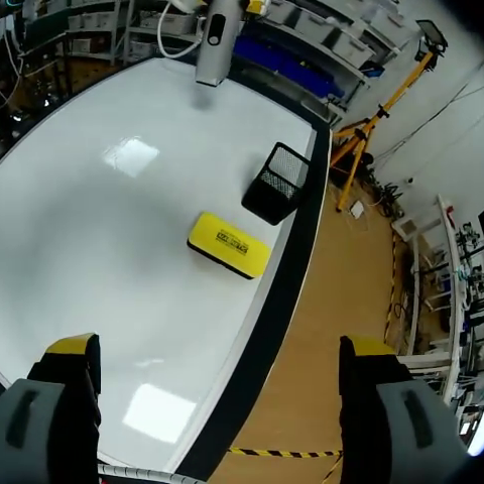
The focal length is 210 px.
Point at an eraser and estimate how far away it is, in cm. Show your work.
Location: (230, 243)
Opposite edges: (192, 225), (265, 266)
Apparent span = sqrt((265 - 192)^2 + (266 - 225)^2) = 84 px
Physical span: about 11.2 cm
Depth = focal length * physical span / apparent span = 210 * 11.2 / 84 = 28.0 cm
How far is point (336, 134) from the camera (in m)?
1.501
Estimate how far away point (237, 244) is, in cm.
28.4
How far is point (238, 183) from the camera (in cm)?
35.6
